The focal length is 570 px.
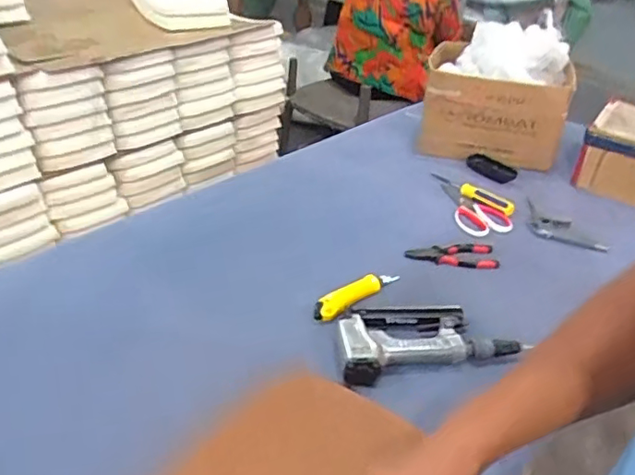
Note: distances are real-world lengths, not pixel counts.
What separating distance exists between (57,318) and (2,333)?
74mm

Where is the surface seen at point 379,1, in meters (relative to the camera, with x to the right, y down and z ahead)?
(0.230, -0.873, 2.109)

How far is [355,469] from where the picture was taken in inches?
22.12

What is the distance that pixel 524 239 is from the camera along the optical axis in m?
1.053

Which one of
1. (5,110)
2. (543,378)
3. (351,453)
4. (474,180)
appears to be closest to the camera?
(543,378)

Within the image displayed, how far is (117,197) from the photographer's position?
5.794 ft

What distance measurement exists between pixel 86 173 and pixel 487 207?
45.63 inches

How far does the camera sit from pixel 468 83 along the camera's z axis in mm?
1205

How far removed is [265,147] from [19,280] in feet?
4.351

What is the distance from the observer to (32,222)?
1594 mm

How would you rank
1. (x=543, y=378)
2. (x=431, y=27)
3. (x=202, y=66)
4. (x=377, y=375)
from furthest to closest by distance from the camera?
1. (x=431, y=27)
2. (x=202, y=66)
3. (x=377, y=375)
4. (x=543, y=378)

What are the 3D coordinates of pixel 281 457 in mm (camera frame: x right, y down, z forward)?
(-36, 220, 572)

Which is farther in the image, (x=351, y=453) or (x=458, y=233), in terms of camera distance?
(x=458, y=233)

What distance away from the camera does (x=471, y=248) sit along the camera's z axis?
1009mm

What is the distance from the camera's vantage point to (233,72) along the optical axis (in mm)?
1843

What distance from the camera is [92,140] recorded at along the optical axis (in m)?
1.641

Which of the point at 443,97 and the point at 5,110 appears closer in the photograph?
the point at 443,97

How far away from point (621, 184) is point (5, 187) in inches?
58.50

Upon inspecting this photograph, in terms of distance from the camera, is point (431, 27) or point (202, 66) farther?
point (431, 27)

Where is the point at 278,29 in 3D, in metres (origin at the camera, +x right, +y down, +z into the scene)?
(-0.129, -0.685, 1.877)

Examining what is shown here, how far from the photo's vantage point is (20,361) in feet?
2.684

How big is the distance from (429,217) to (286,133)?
4.403 ft

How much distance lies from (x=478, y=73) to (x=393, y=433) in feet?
2.892
